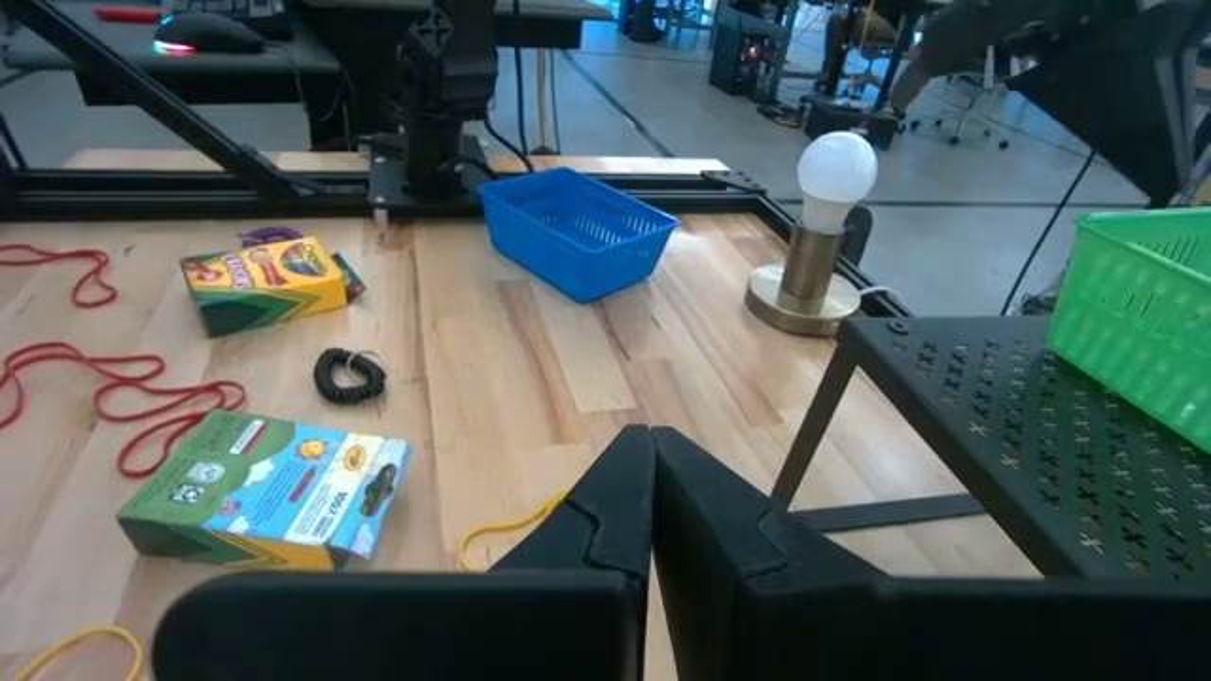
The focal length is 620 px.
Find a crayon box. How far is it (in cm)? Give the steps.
Location: (269, 490)
Opposite edges: (149, 477), (387, 509)
Apparent size = sqrt((387 - 149)**2 + (509 - 477)**2) = 240 px
Physical size ~ 11.3 cm
Depth = focal length * physical size / apparent size = 620 * 11.3 / 240 = 29.2 cm
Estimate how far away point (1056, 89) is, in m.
0.258
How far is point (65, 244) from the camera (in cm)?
49.5
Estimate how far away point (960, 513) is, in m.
0.366
